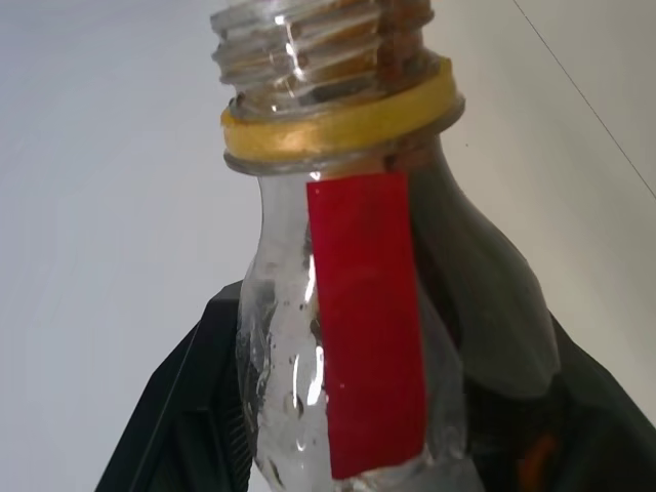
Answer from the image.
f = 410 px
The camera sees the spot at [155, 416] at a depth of 6 centimetres.
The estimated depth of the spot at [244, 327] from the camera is 7 centimetres.
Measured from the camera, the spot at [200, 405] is 6 centimetres away.
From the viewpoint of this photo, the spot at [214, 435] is 6 centimetres away.
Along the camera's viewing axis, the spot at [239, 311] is 7 centimetres out.
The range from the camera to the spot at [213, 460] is 7 centimetres.
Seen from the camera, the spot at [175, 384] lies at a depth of 6 centimetres.
